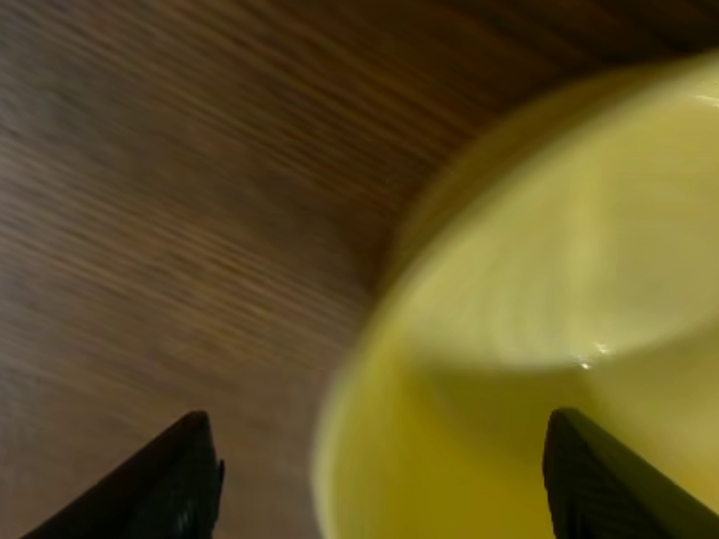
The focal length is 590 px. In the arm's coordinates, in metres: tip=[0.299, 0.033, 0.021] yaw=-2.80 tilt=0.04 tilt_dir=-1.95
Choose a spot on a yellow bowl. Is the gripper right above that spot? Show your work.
Yellow bowl: pixel (676, 269)
Going straight down, the gripper lands at: (380, 347)
Error right in the image ~ 0.059 m
Error up in the image ~ 0.016 m
Image right, in the arm's axes = (cos(yaw), sin(yaw)) = (cos(-2.80), sin(-2.80)) = (-0.942, -0.335)
Image up, in the arm's axes = (-sin(yaw), cos(yaw)) = (0.335, -0.942)
Move = error right * image right + error up * image up = 0.059 * (-0.942, -0.335) + 0.016 * (0.335, -0.942) = (-0.050, -0.035) m
Target = tip + move = (0.299, 0.033) + (-0.050, -0.035) = (0.249, -0.002) m
Length of the move = sqrt((-0.050)**2 + (-0.035)**2) = 0.061 m
Lined up (within 0.02 m)? 0.061 >= 0.02, so no
